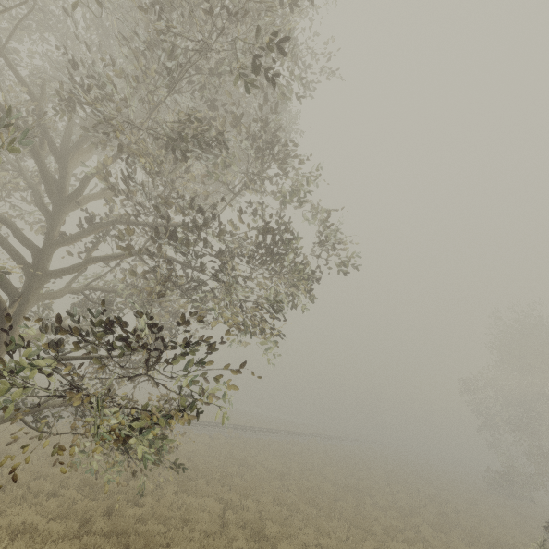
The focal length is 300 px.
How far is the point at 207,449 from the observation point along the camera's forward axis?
2125cm

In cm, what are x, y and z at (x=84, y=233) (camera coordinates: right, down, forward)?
(-530, -116, 828)

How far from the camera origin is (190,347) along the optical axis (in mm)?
5275

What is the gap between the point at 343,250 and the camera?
8.64 meters

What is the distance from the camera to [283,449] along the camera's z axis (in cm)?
2799

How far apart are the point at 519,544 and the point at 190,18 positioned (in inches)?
1033

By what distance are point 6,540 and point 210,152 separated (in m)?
10.1

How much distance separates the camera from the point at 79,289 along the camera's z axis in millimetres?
9276

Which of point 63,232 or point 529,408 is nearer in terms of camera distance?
point 63,232

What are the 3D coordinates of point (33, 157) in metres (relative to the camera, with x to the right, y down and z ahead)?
(-6.10, -2.98, 7.50)

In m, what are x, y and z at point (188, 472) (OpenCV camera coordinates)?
(-4.23, 9.67, 14.67)

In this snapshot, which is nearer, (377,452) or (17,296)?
(17,296)

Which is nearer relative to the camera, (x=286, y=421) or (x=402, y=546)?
(x=402, y=546)

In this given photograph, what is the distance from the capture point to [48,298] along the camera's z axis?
8.31 m

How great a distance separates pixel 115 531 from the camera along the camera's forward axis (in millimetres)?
8688

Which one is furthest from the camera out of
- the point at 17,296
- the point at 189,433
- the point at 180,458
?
the point at 189,433

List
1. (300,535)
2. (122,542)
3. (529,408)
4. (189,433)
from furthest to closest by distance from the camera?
(529,408), (189,433), (300,535), (122,542)

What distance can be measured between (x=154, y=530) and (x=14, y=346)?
333 inches

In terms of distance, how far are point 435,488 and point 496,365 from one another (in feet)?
54.1
